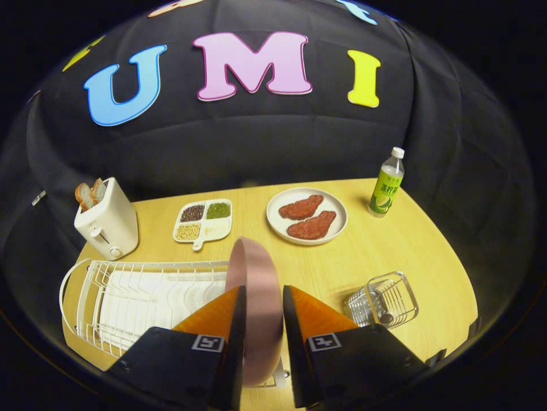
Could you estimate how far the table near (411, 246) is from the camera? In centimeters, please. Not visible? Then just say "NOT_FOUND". approx. 35.5 cm
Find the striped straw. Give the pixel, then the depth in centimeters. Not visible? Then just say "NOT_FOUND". NOT_FOUND
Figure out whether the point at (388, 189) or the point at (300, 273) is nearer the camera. the point at (300, 273)
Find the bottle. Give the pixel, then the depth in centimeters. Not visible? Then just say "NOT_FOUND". (386, 184), 38.2 cm
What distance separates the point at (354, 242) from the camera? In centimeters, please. approx. 38.7 cm
